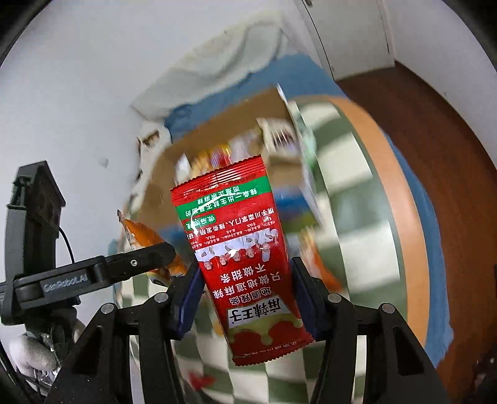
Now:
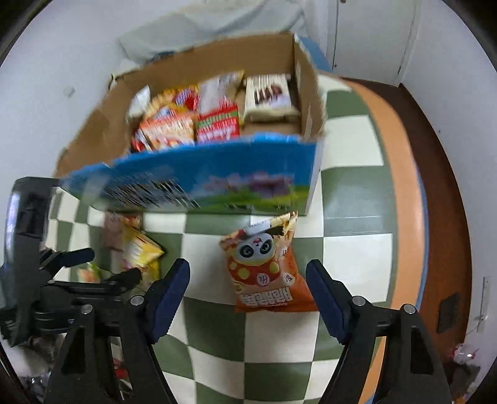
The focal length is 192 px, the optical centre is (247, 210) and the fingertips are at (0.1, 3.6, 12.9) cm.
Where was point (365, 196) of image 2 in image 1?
[363, 202]
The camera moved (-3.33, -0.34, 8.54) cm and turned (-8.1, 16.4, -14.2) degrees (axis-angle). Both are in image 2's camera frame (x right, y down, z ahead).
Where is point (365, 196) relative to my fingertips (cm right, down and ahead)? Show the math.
Match in image 1: (363, 202)
Lens distortion: noticeable, but triangulation still works here
With the camera's turn undone = (363, 202) rotated by (8.1, -16.4, 14.2) degrees = (300, 197)
Shift in x = 300 - 365 = -65 px
Pixels from centre = 300 - 247 = 53 px
Depth = (focal length * move right - pixels from centre * move ahead) / shift = (192 * (-3.33) - 53 * 8.54) / (-65) = (-639.36 - 452.62) / (-65) = -1091.98 / (-65) = 16.8 cm
Right of the camera: about 11.9 cm
Down from the camera: about -1.3 cm
Offset = (right, down, depth) - fingertips = (11.9, -1.3, 16.8) - (0.1, 3.6, 12.9) = (11.8, -4.9, 3.9) cm
Is that point where the fingertips would close? no
